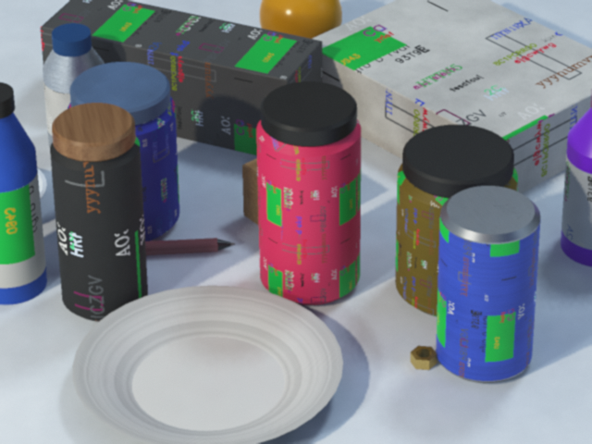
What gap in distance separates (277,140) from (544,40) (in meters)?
0.35

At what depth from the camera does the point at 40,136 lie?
1.80m

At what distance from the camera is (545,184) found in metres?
1.74

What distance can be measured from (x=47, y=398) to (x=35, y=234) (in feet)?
0.43

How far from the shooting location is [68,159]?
5.006 ft

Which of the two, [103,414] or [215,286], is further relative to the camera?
[215,286]

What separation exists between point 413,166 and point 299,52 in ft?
0.81

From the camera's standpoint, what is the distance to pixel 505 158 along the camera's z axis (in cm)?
155.3

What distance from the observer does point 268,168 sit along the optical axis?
1.56 m

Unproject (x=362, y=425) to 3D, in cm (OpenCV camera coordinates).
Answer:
(4.4, 13.5, 149.8)

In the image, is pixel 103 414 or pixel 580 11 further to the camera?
pixel 580 11

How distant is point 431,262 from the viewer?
61.71 inches

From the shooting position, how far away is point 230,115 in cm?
176.7

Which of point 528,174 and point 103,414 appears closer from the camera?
point 103,414

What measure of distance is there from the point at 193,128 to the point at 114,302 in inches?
9.78

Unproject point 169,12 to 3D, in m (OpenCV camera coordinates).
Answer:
(-0.101, -0.168, 1.817)

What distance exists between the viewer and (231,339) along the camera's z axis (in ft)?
5.16
